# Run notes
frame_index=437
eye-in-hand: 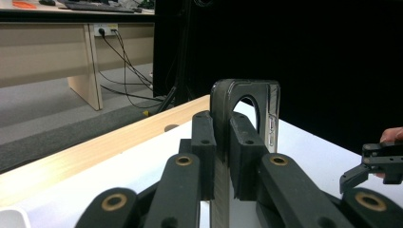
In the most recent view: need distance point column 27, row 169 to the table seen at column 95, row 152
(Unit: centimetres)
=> Close to 11.1 cm.
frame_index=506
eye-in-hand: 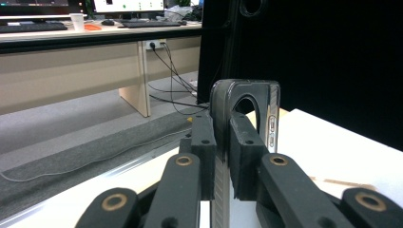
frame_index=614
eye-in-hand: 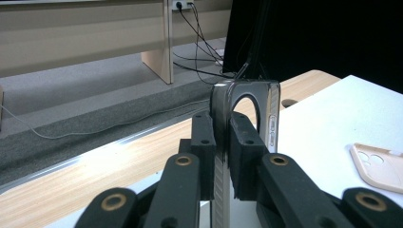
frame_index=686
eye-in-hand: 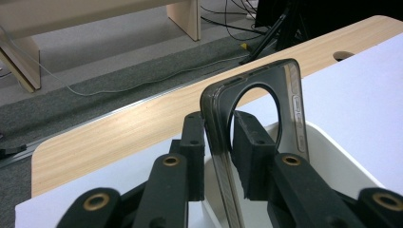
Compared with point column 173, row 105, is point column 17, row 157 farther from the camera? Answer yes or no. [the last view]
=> Yes
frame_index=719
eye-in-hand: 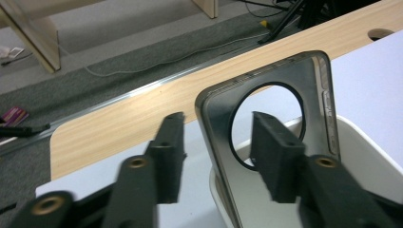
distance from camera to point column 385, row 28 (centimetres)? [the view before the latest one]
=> Somewhere near 47.4 cm.
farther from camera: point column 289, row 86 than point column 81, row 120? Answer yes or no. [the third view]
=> No
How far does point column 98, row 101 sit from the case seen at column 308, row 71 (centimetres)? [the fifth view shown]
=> Close to 129.6 cm.
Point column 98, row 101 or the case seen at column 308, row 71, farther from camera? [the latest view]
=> Probably point column 98, row 101.
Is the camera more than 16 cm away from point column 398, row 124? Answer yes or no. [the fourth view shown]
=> Yes
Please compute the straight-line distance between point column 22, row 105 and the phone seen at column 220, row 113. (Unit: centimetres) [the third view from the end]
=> Approximately 191.3 cm.
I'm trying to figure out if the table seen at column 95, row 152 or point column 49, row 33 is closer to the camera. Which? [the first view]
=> The table seen at column 95, row 152, I think.
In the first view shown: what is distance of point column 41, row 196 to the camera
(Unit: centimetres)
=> Point column 41, row 196 sits about 30.1 cm away.
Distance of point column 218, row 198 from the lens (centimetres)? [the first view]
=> Depth: 10.9 cm.
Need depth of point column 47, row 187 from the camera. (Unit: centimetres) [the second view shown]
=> About 117.8 cm from the camera.
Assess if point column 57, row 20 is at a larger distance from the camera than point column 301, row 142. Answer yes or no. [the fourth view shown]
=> Yes
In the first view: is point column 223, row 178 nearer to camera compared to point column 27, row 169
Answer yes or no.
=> Yes
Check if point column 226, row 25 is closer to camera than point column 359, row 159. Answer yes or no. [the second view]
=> No
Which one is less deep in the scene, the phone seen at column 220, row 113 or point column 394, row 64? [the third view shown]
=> It's the phone seen at column 220, row 113.
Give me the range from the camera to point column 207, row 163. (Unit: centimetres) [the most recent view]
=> It's about 22.3 cm away.
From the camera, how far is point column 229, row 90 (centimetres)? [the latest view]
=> It's 10.9 cm away.
